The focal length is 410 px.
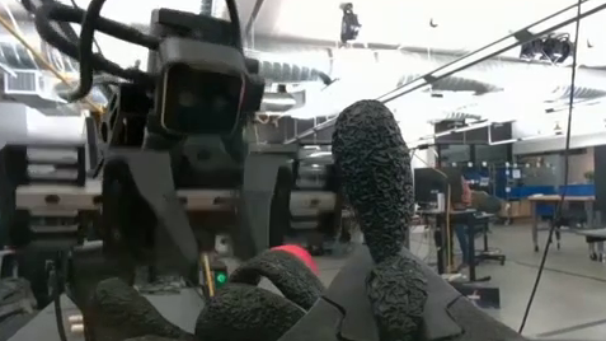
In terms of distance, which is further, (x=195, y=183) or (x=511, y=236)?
(x=511, y=236)

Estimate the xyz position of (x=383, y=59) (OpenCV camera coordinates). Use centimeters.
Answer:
(95.7, -130.7, 485.5)

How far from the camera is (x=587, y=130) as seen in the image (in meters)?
4.995

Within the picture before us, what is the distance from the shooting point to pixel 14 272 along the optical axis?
14.610 feet

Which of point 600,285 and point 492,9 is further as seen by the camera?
point 600,285

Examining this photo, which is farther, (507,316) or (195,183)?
(507,316)

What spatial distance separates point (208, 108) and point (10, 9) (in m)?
4.599

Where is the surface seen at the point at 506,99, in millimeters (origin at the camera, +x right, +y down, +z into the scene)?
(2744, -950, 5349)

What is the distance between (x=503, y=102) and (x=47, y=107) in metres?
5.882

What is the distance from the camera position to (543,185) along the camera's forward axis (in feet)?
17.242

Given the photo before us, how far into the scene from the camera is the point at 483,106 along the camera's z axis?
5454 millimetres

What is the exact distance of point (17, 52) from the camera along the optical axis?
14.696ft

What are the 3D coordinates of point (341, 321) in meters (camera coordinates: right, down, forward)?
(0.006, 0.024, 0.063)

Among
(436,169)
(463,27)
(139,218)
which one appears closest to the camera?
(139,218)

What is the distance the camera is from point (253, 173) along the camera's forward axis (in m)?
0.232

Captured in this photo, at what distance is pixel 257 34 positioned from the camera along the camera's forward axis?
4570mm

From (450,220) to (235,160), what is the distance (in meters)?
4.614

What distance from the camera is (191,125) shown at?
251mm

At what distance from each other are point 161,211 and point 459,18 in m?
4.386

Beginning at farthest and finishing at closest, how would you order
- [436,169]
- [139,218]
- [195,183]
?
1. [436,169]
2. [195,183]
3. [139,218]

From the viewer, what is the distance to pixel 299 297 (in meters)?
0.124

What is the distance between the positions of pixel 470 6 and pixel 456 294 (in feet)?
14.094

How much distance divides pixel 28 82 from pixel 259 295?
6117 mm
